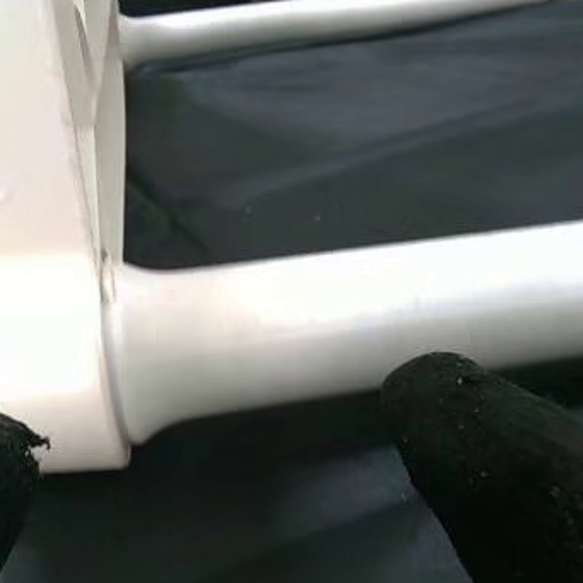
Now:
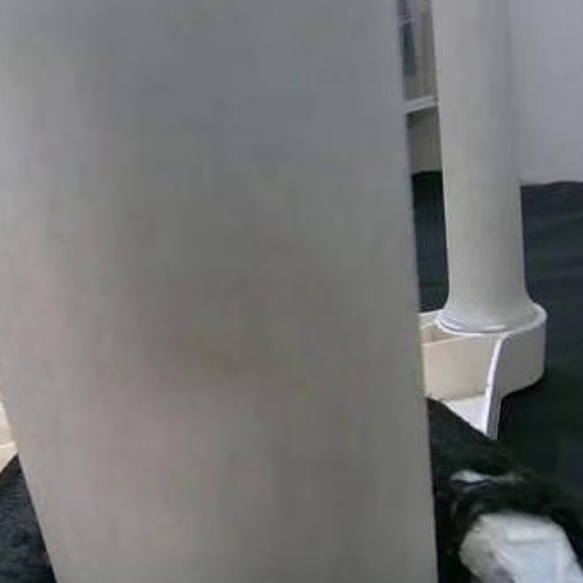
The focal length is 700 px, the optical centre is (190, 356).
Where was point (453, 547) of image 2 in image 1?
on the gripper
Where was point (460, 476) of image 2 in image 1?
on the gripper
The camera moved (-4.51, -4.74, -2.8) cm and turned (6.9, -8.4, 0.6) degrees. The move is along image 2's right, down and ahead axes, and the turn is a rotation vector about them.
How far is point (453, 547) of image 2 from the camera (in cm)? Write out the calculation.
Same point in image 1: it moves with the camera, so can't triangulate
Depth by eye ≈ 6.1 cm
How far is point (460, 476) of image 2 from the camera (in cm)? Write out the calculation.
Same point in image 1: it moves with the camera, so can't triangulate
Depth by eye ≈ 6.4 cm
